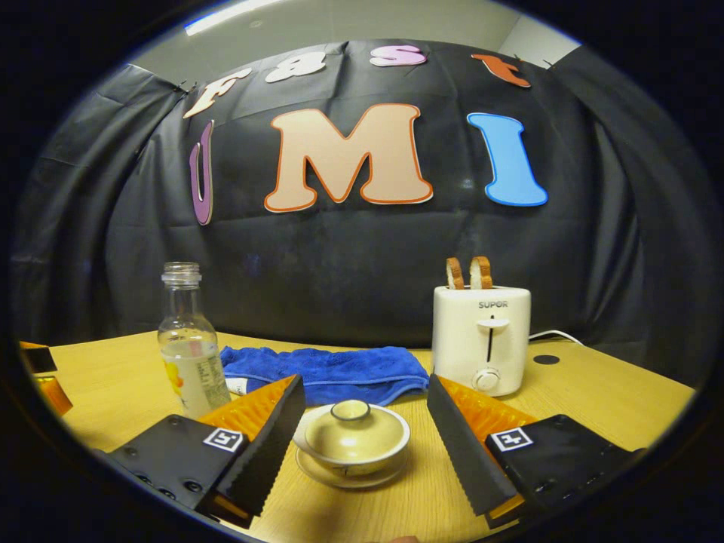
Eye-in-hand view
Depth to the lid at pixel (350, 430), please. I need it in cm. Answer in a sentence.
Relative to the camera, the lid at pixel (350, 430) sits at a depth of 13.5 cm.
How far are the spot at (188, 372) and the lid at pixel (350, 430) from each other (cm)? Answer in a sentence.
The Euclidean distance from the spot at (188, 372) to the lid at pixel (350, 430) measures 15.2 cm.
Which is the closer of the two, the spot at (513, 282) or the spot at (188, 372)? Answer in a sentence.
When the spot at (513, 282) and the spot at (188, 372) are compared by distance to the camera, the closer is the spot at (188, 372).
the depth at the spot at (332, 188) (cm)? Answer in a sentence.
The spot at (332, 188) sits 50.1 cm from the camera.
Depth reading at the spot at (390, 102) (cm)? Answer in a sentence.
The spot at (390, 102) lies at roughly 47.9 cm from the camera.
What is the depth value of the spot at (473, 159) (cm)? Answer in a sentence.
The camera is separated from the spot at (473, 159) by 45.3 cm.
